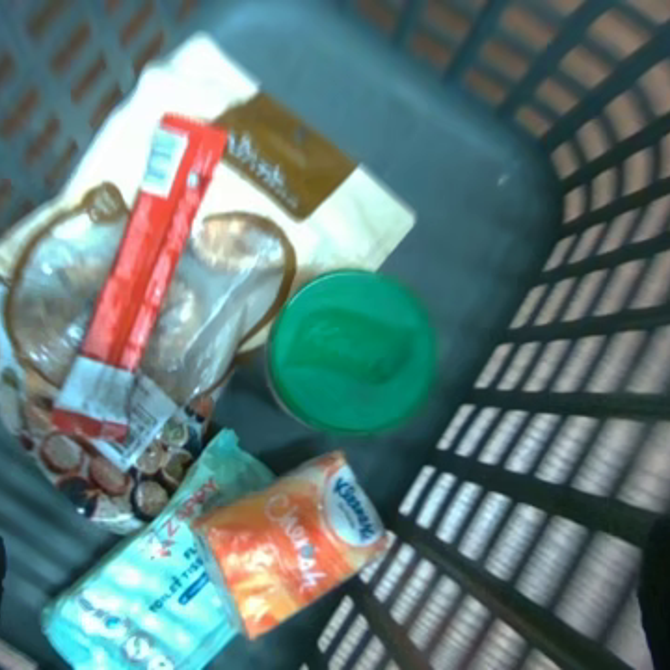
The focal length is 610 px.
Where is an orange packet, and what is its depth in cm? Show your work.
Pixel: (291, 540)
Edges: (219, 582), (369, 499)
Span in pixels = √((369 - 219)² + (582 - 499)²) = 171 px
Actual span ≈ 7.5 cm
Depth = focal length × actual span / span in pixels = 610 × 7.5 / 171 = 26.8 cm
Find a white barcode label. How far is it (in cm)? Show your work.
Pixel: (170, 142)
Edges: (154, 195), (172, 132)
Span in pixels = √((172 - 154)² + (195 - 132)²) = 66 px
Actual span ≈ 3.2 cm
Depth = focal length × actual span / span in pixels = 610 × 3.2 / 66 = 29.6 cm
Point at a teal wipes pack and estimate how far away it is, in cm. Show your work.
Pixel: (142, 615)
Edges: (138, 535), (235, 632)
Span in pixels = √((235 - 138)² + (632 - 535)²) = 137 px
Actual span ≈ 6.4 cm
Depth = focal length × actual span / span in pixels = 610 × 6.4 / 137 = 28.5 cm
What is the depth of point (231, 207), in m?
0.29
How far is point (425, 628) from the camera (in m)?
0.21
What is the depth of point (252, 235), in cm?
29.2
